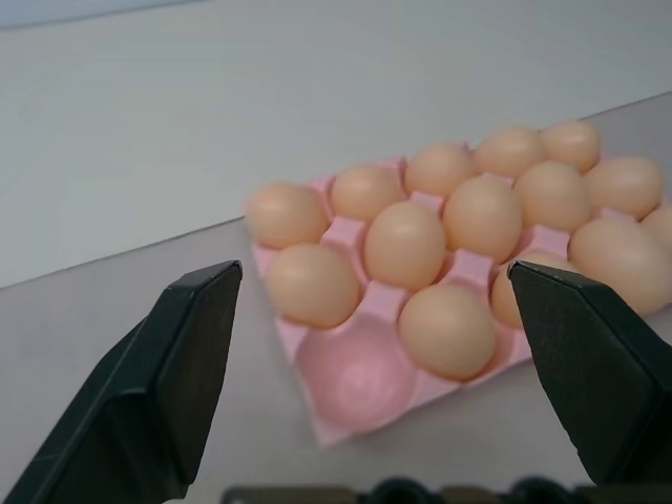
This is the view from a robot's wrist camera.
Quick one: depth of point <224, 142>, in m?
0.322 metres.

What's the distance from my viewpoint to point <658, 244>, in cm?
18.8 centimetres.

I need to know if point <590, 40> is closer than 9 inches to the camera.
No.

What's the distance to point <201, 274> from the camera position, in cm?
9.0 centimetres.

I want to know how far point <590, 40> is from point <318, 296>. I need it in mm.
493 millimetres.

